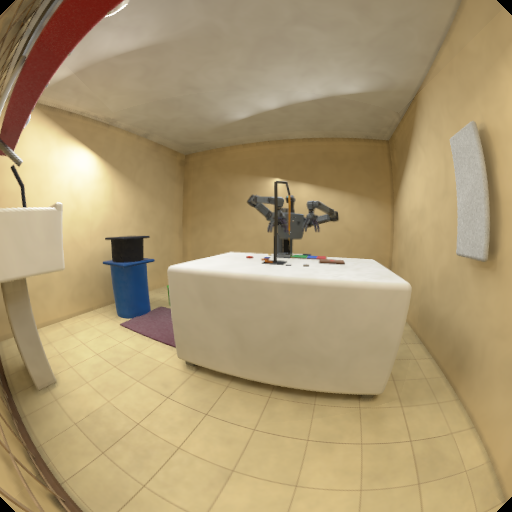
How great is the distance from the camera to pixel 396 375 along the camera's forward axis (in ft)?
3.973

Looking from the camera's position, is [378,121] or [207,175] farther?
[207,175]

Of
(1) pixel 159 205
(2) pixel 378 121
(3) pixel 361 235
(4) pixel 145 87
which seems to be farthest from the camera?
(1) pixel 159 205

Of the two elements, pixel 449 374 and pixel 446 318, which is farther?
pixel 446 318

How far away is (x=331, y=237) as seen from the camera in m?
3.294

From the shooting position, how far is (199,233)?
4.097m

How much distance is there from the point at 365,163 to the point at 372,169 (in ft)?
0.500

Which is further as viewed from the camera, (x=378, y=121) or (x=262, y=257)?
(x=378, y=121)

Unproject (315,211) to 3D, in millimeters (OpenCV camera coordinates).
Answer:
(976, -730, 3331)

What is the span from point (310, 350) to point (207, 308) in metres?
0.676

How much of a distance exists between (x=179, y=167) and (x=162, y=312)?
2.951 metres

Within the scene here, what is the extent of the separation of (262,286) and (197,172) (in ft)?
11.807

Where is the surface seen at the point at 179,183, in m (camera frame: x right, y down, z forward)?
(-1.572, -1.490, 3.988)

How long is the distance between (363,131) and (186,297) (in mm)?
3367

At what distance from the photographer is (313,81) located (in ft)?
5.422

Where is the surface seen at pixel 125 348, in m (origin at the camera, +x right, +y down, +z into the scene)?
(-1.213, 0.860, 1.580)

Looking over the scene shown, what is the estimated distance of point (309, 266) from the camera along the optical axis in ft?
4.639

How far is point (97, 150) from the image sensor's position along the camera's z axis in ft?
6.941

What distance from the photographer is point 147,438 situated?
0.724 meters

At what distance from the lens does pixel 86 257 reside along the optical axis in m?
2.199

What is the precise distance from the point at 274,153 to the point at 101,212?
295.8 cm

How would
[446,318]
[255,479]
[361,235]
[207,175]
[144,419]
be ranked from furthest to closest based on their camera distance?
[207,175] → [361,235] → [446,318] → [144,419] → [255,479]

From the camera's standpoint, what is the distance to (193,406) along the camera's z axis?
1046 mm
